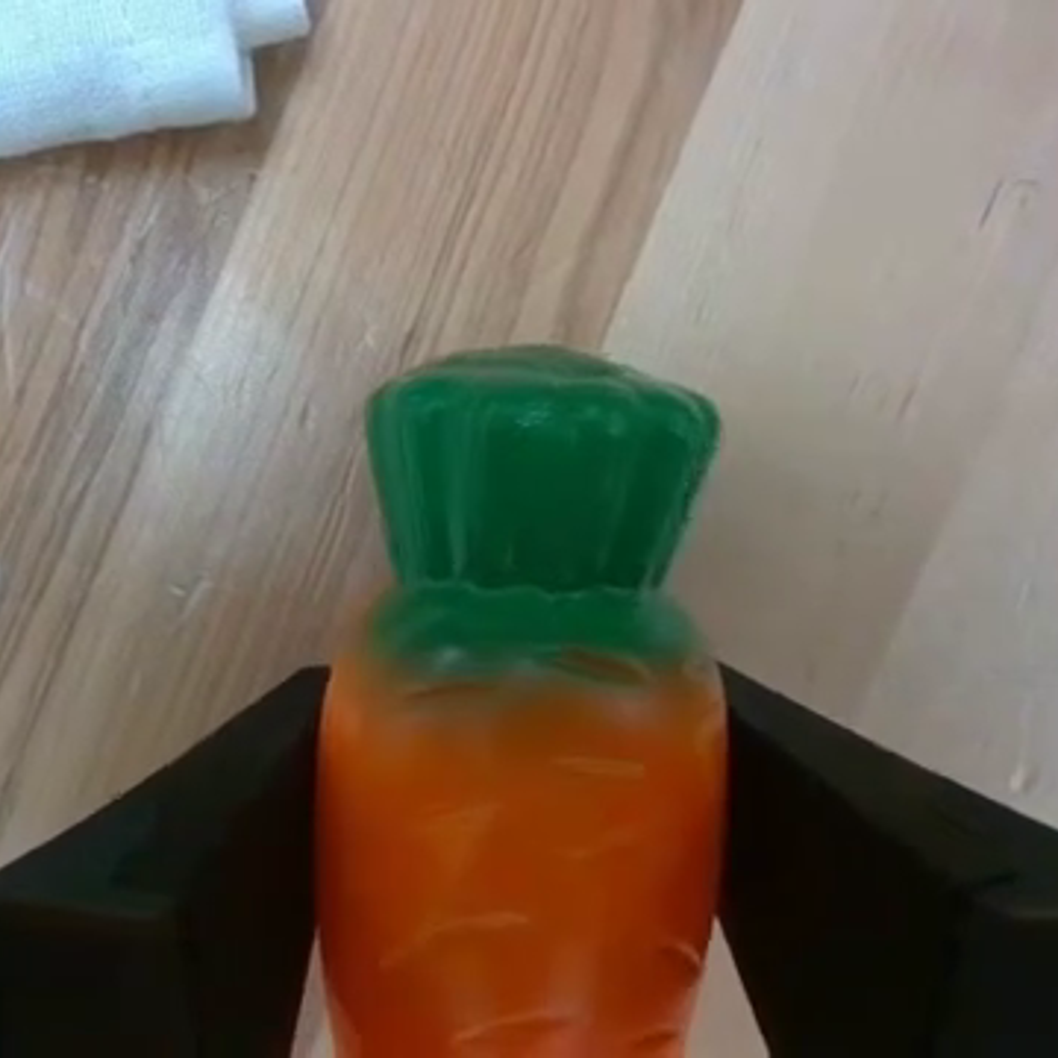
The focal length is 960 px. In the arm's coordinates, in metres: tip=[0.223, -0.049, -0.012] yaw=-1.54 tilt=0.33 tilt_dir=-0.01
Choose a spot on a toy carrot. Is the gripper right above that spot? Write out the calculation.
Toy carrot: at (524, 739)
Spot straight below the gripper: (499, 705)
Gap right in the image ≈ -0.001 m
Gap up in the image ≈ 0.002 m
Image right, in the arm's axes = (cos(yaw), sin(yaw)) = (cos(-1.54), sin(-1.54)) = (0.031, -1.000)
Image up, in the arm's axes = (-sin(yaw), cos(yaw)) = (1.000, 0.031)
Move = gap right × image right + gap up × image up = -0.001 × (0.031, -1.000) + 0.002 × (1.000, 0.031) = (0.002, 0.001) m
Target = tip + move = (0.223, -0.049) + (0.002, 0.001) = (0.225, -0.048) m
Distance to move = √(0.002² + 0.001²) = 0.002 m
Lined up (within 0.02 m)? 0.002 < 0.02, so yes
